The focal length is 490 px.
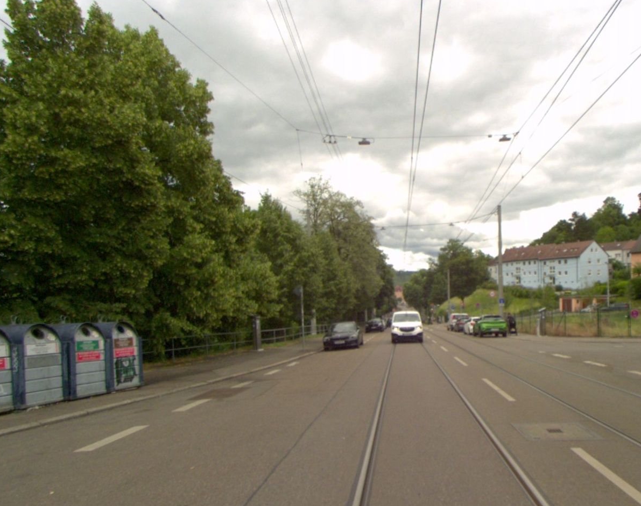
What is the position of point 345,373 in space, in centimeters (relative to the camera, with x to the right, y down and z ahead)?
(85, 360, 1435)

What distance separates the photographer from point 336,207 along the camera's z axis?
51500 mm

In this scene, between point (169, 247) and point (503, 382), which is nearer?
point (503, 382)

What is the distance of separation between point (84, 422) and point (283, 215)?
74.3ft

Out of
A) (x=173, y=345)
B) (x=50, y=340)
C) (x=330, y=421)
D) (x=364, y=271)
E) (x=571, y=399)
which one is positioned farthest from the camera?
(x=364, y=271)

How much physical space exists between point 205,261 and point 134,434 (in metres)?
12.7

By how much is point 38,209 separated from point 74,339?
4.66 meters

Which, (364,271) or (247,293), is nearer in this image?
(247,293)

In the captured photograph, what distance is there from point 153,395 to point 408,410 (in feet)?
22.7

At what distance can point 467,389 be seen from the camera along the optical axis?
404 inches

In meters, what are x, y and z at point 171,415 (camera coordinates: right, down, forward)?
(-2.76, 3.17, 9.74)

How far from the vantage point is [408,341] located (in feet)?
92.1

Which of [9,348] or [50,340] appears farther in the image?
[50,340]

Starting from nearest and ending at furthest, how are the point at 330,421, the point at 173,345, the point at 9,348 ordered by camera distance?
the point at 330,421 < the point at 9,348 < the point at 173,345

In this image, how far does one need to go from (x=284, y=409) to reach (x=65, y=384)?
4974mm

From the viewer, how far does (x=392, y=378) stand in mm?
12321

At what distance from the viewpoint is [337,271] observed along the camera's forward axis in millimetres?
46177

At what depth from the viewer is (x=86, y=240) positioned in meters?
15.6

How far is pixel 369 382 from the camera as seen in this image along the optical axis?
11848mm

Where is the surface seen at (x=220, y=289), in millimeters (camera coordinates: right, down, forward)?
(-3687, 1500, 20133)

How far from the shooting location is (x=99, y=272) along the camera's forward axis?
1555 centimetres

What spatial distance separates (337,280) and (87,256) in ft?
103

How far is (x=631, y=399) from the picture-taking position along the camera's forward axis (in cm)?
818
